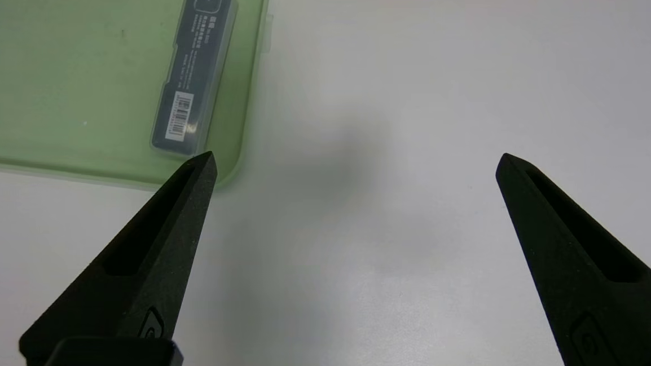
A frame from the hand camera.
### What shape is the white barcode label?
A small rectangle

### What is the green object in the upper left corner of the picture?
Tray

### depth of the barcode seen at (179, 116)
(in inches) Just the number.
9.9

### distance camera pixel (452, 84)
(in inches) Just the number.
10.7

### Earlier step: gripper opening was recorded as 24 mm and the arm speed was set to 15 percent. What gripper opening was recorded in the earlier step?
The recorded gripper opening was 24 mm.

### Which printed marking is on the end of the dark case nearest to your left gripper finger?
Barcode

